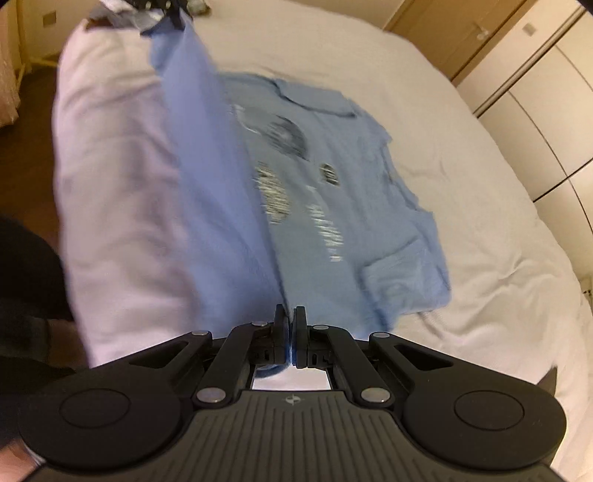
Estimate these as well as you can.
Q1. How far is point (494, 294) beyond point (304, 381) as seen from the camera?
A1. 215 millimetres

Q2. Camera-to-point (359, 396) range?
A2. 58 millimetres

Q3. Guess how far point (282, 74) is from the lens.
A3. 474 millimetres

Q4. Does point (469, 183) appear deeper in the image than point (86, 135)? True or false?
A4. True

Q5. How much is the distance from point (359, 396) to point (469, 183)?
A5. 739 millimetres

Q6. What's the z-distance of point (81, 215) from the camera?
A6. 239 millimetres

